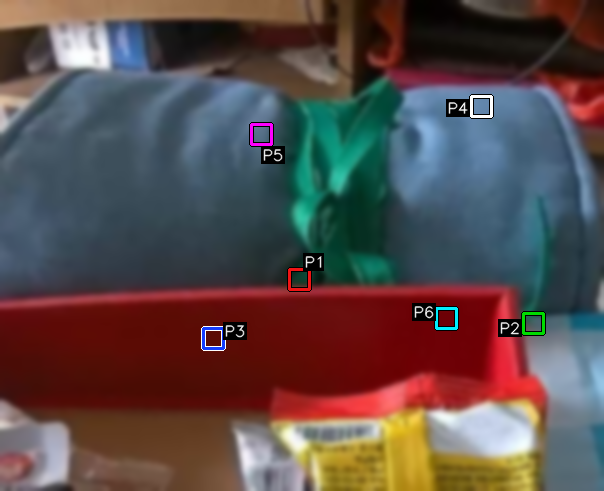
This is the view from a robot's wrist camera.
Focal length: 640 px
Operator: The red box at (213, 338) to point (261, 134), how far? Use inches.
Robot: 5 inches
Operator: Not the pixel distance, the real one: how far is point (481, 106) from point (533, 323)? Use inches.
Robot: 6 inches
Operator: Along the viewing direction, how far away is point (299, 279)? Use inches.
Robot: 13 inches
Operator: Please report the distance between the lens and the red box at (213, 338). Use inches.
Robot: 11 inches
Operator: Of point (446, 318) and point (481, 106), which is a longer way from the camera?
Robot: point (481, 106)
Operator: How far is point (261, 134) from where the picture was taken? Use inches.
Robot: 14 inches
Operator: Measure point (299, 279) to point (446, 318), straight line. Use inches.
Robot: 4 inches
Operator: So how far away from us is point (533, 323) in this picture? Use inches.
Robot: 12 inches
